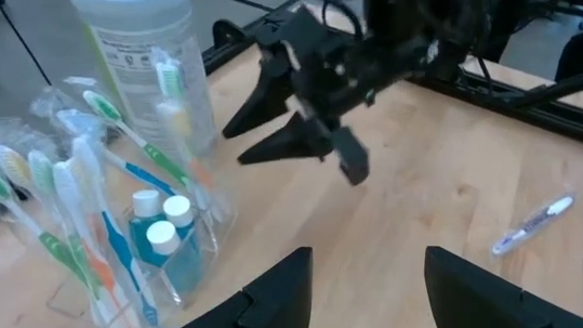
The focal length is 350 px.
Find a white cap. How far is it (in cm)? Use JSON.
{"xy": [162, 236], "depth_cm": 29.3}
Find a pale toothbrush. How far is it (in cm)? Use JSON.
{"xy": [64, 178], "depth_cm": 22.5}
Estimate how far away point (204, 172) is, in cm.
36.7
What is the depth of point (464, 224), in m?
0.451
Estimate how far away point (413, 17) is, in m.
0.276
